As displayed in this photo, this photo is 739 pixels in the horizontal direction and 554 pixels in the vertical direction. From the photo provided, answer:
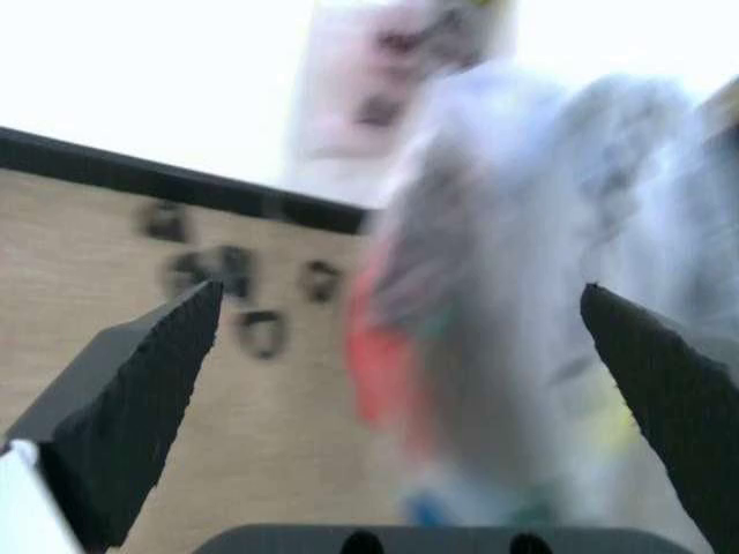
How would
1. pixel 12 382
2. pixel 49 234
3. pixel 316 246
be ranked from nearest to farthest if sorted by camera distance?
pixel 12 382
pixel 49 234
pixel 316 246

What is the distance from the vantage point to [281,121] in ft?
1.559

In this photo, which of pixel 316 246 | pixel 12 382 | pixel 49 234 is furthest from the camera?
pixel 316 246

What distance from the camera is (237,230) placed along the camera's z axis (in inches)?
21.73

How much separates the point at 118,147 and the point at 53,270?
0.132 m

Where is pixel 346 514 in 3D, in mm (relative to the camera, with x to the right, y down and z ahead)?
(-29, 221, 465)

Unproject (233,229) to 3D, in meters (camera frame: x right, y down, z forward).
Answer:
(-0.201, -0.054, 0.550)

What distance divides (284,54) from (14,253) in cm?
35.3

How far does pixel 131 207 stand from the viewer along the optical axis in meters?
0.499

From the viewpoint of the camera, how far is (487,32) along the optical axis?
0.387 m

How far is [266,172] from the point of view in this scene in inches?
20.69

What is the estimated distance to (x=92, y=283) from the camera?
443mm

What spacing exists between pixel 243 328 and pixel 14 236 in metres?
0.268

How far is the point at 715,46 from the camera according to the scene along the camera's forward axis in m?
0.509

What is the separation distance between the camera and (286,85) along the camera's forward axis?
444 millimetres

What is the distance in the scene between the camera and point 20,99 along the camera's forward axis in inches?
15.92

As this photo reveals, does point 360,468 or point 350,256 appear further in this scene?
point 350,256

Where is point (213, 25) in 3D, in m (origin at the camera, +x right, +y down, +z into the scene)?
(-0.163, -0.196, 0.385)

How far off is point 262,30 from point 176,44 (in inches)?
3.60

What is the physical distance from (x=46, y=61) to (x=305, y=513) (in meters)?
0.461

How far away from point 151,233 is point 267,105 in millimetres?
206

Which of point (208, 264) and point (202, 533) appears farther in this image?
point (208, 264)

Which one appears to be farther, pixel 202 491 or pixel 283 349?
pixel 283 349
